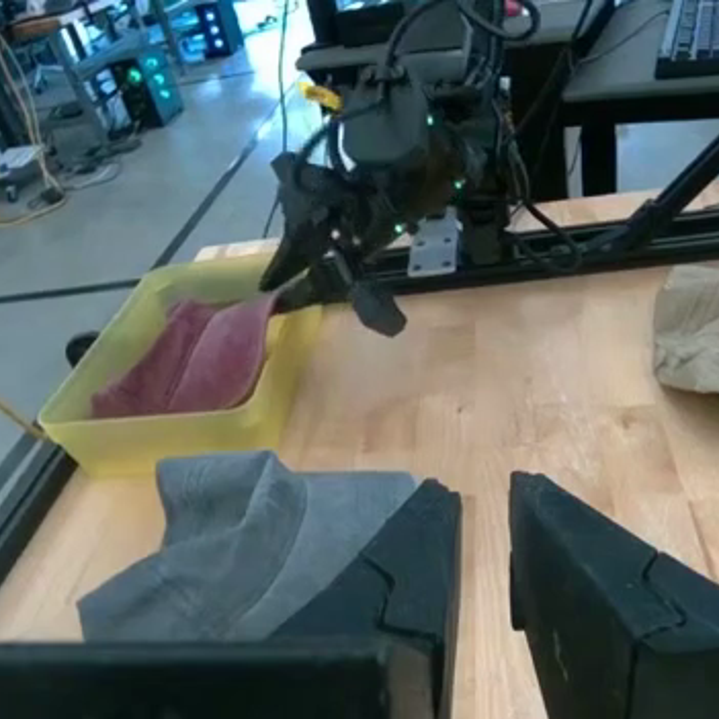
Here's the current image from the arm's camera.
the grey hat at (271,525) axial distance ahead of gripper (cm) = 25.1
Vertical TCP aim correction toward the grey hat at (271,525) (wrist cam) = down
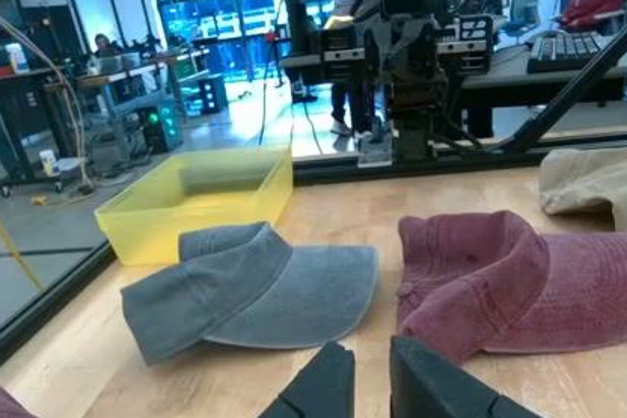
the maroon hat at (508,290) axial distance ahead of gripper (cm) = 20.7
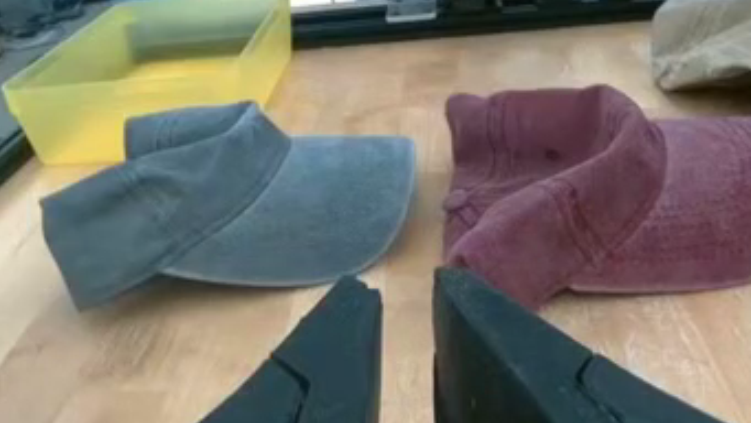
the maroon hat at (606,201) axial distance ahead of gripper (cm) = 20.7
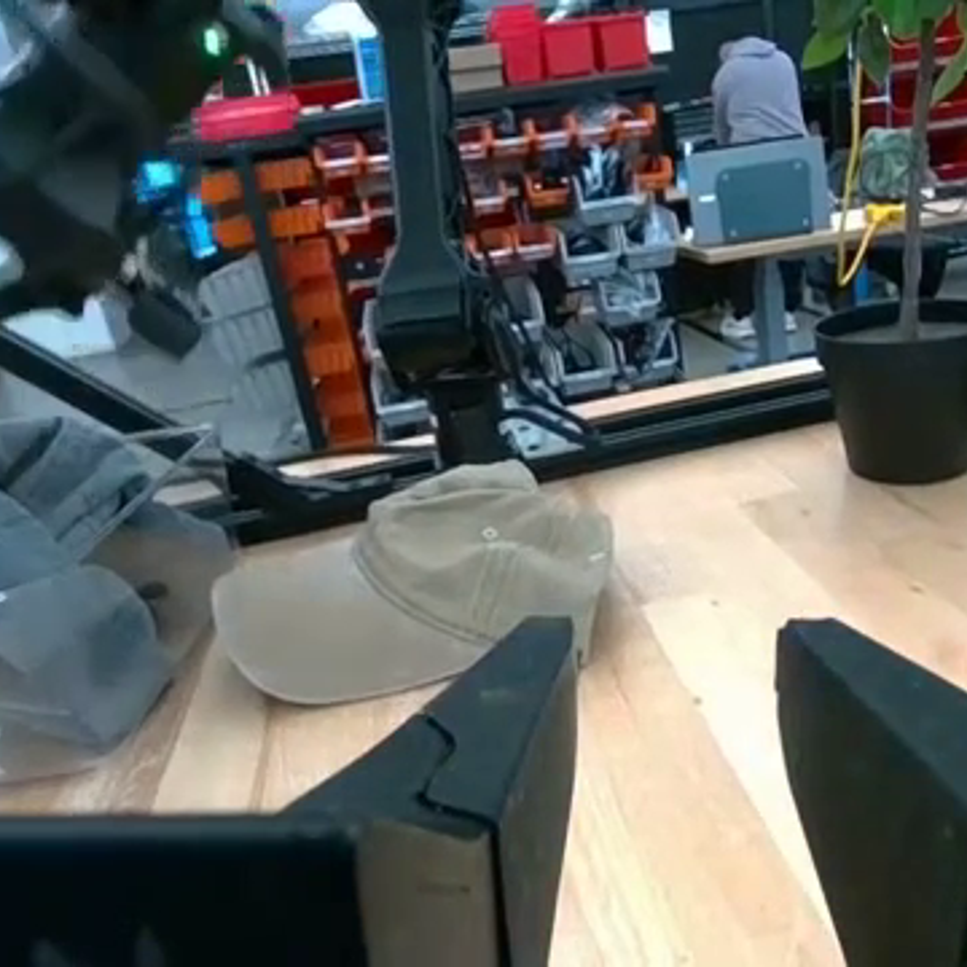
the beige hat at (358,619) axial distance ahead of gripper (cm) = 27.8
